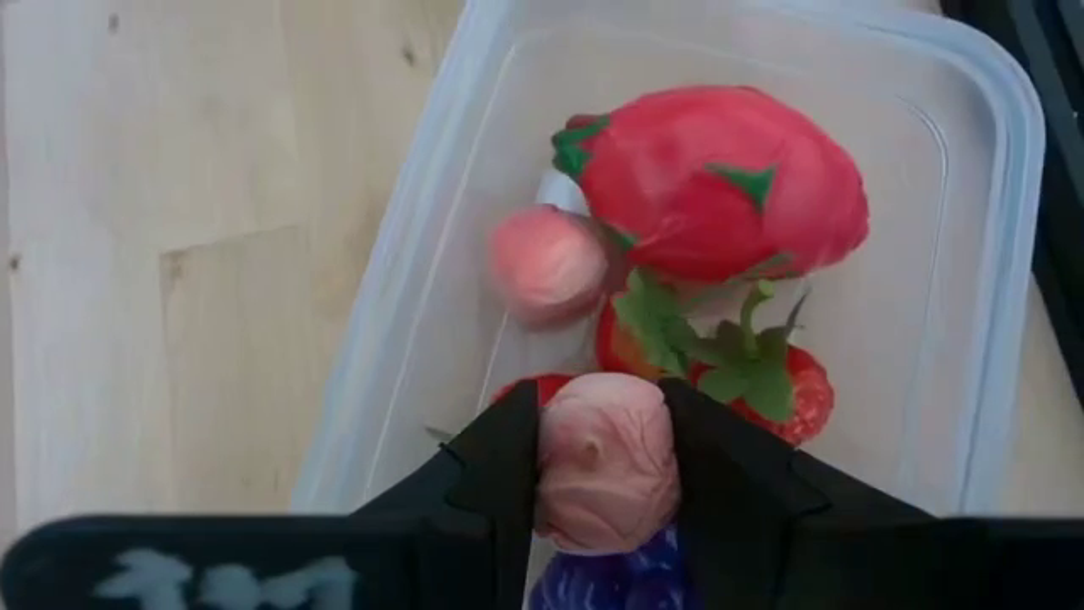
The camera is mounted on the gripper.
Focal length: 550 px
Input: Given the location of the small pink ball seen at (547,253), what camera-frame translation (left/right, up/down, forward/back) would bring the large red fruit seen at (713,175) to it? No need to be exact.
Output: Left by 4cm / down by 2cm / forward by 1cm.
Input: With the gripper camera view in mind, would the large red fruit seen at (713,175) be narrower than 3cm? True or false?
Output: False.
